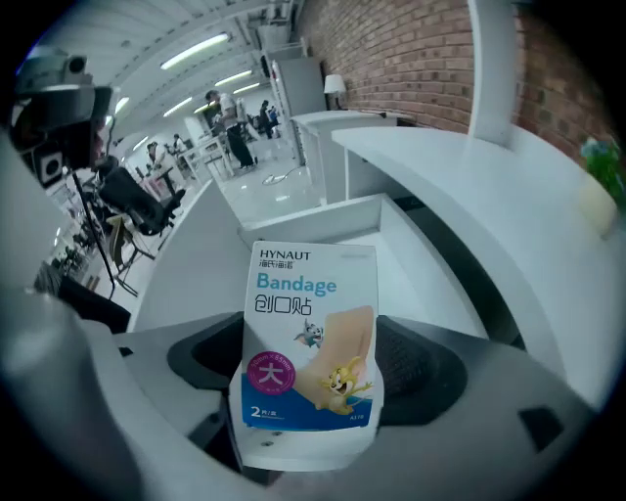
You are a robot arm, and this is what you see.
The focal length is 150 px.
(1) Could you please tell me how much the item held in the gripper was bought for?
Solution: I'm sorry, but the photo doesn't show what was paid for it, so I can't tell.
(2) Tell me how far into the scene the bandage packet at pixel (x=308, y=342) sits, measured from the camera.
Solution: about 7.2 centimetres
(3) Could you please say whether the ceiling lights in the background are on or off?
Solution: The ceiling lights are on.
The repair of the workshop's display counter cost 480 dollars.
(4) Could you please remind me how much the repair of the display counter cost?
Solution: The repair of the display counter cost 480 dollars.
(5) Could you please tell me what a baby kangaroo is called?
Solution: A joey.
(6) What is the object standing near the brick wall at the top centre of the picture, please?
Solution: A white table lamp.
